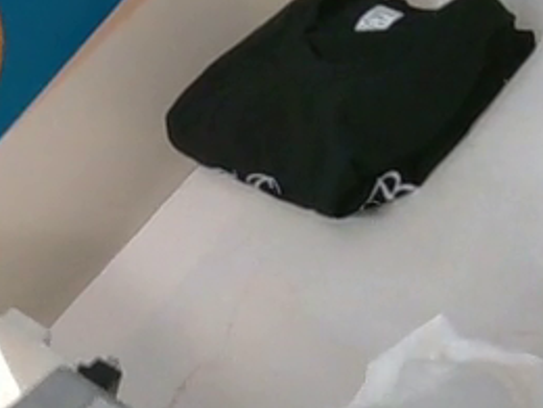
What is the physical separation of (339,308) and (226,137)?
0.641 feet

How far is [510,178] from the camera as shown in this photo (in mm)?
513

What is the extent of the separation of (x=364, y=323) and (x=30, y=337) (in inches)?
12.34

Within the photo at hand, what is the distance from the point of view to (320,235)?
58.0 centimetres

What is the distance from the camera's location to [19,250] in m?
0.750

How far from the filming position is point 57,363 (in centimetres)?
21.0

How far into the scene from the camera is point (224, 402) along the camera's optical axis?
53.0 cm

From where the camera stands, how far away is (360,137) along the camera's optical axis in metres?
0.542

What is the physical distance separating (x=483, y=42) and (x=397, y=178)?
0.102m

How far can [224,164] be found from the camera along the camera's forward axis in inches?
26.17

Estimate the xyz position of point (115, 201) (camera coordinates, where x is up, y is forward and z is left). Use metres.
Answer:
(0.002, 0.787, 0.151)

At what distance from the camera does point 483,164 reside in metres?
0.535

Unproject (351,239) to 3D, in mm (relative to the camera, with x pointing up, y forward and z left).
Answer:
(-24, 560, -51)

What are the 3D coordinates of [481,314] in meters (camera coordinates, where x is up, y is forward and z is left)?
(-0.060, 0.463, -0.111)

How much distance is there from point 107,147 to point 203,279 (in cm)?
20.7

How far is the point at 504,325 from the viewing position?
45.0 cm
